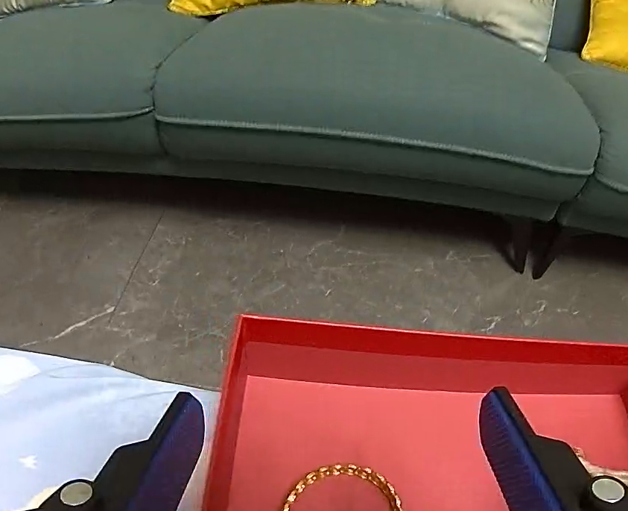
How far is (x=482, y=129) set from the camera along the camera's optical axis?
2.057ft

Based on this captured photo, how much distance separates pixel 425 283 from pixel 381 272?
0.284 ft

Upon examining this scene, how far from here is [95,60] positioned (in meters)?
0.652

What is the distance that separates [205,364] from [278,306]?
0.167m

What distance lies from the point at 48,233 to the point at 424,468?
0.939 meters

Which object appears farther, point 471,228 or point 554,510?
point 471,228

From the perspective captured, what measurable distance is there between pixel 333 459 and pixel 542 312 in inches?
29.60

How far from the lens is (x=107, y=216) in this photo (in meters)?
0.934

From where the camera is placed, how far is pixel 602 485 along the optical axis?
0.066 m

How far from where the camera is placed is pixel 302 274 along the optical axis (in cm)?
85.3

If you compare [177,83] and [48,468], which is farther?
[177,83]

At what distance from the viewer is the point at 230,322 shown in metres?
0.759

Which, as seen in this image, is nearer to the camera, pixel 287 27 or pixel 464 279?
pixel 287 27

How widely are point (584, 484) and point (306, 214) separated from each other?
924 millimetres

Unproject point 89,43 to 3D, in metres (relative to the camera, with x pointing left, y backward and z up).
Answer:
(0.396, -0.681, 0.373)

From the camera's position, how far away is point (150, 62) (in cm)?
65.4

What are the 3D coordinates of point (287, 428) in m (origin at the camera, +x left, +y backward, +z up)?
(0.014, -0.217, -0.085)

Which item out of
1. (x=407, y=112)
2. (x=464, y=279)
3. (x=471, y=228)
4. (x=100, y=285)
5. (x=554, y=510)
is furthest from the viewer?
(x=471, y=228)

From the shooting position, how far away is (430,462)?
20.8 centimetres

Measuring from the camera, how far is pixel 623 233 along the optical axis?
2.419 feet

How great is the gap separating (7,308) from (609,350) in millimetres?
909

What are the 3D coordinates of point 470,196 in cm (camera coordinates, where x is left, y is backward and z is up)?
(-25.8, -73.2, 10.0)

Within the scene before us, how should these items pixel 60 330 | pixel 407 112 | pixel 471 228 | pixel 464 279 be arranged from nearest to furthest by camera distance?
pixel 407 112
pixel 60 330
pixel 464 279
pixel 471 228
